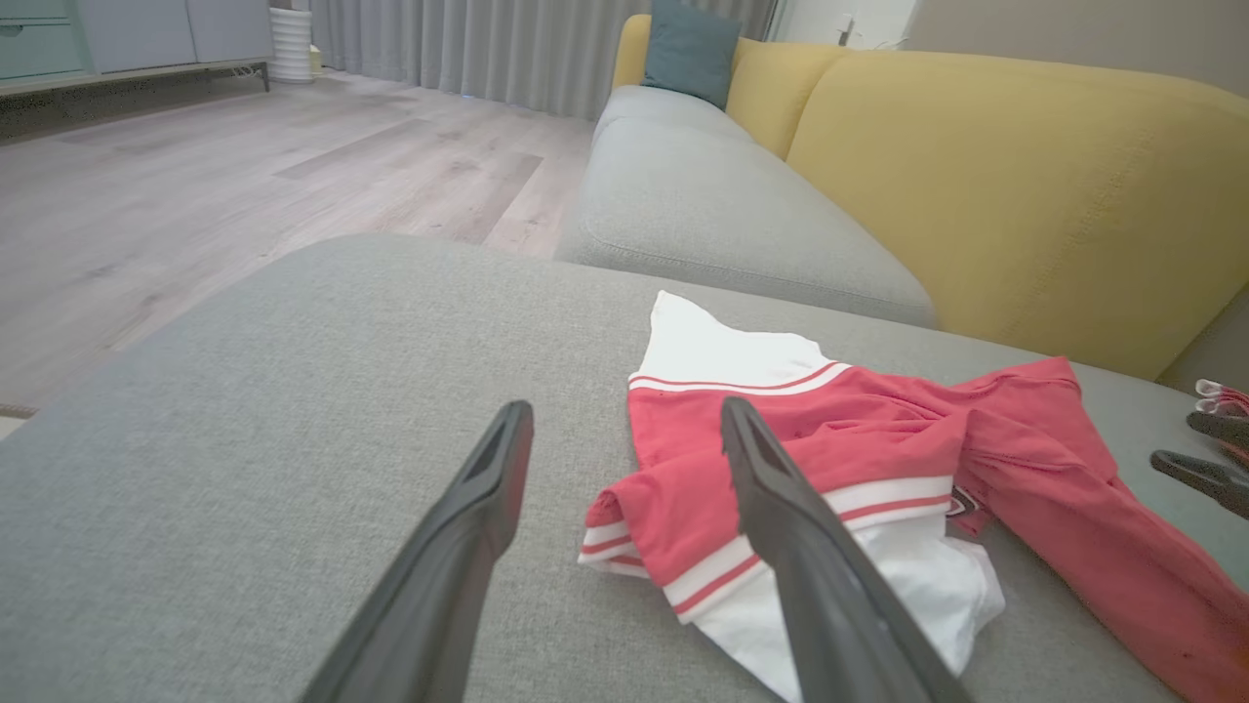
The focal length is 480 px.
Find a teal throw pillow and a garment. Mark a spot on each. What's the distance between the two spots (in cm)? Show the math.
Teal throw pillow: pixel (691, 50), depth ≈ 234.9 cm
Garment: pixel (882, 435), depth ≈ 22.6 cm
Gap across the image ≈ 166.1 cm
Depth gap = 234.9 - 22.6 = 212.3 cm
Distance = √(gap across the image² + depth gap²) = √(166.1² + 212.3²) = 269.6 cm
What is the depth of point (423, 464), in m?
0.23
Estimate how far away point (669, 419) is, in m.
0.27
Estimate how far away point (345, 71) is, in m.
3.21
